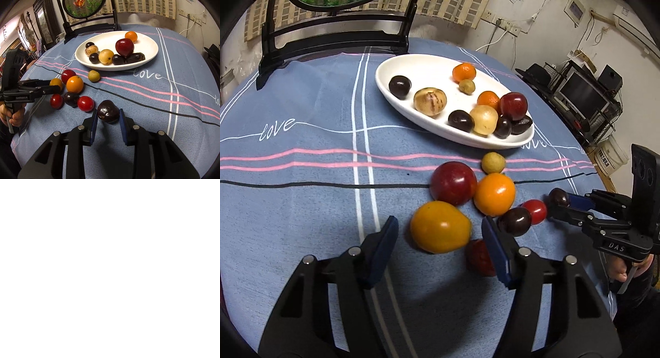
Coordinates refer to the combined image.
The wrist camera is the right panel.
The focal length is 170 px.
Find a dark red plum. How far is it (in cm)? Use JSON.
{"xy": [454, 182], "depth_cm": 12.5}
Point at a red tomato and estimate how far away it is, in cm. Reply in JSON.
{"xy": [536, 210], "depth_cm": 14.6}
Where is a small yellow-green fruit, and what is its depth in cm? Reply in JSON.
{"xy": [493, 163], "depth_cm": 17.2}
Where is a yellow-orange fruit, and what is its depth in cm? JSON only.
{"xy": [440, 227], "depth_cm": 10.1}
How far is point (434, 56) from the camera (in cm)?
27.9
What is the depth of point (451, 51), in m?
0.412
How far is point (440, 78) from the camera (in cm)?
27.6
